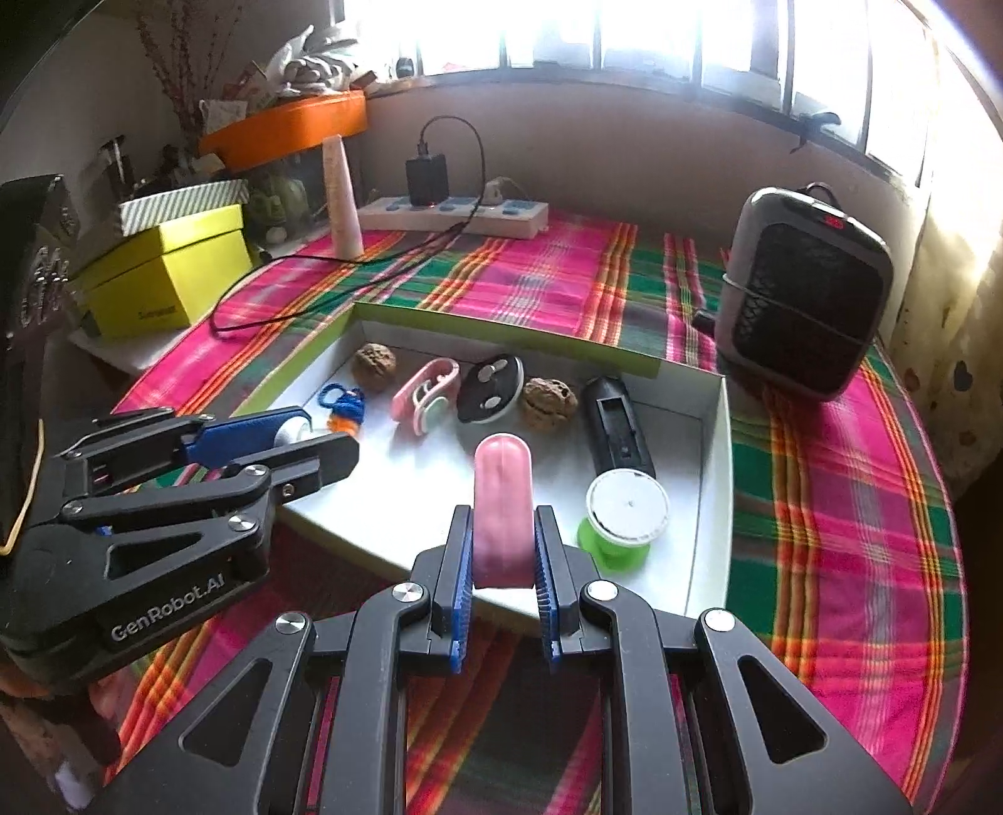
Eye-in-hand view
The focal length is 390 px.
With only the camera's flash lighting them and equally reflective surfaces, which should I tell someone will look dimmer, the white round lid or the pink clip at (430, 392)?
the pink clip
If the camera image is displayed rotated a half-turn, which side, right or left, would the pink clip be on relative to the white round lid?
right
To touch the white round lid, would the camera have to travel farther than the pink clip is from it?
no
Interpolating halfway from the white round lid toward the pink clip, is the new point to the left or right of where you started?
left
